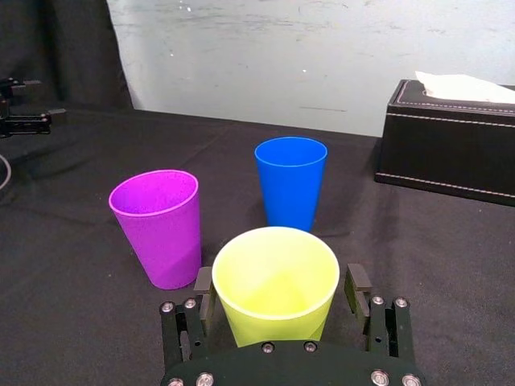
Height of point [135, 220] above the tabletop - 7.8 cm
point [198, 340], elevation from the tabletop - 8.4 cm
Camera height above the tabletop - 19.7 cm
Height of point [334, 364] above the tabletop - 9.9 cm
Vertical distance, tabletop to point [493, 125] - 8.5 cm
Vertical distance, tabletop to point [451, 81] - 10.9 cm
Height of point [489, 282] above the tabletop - 0.0 cm
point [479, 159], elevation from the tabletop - 4.8 cm
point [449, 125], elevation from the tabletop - 8.0 cm
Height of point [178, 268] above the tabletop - 2.5 cm
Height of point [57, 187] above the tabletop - 0.0 cm
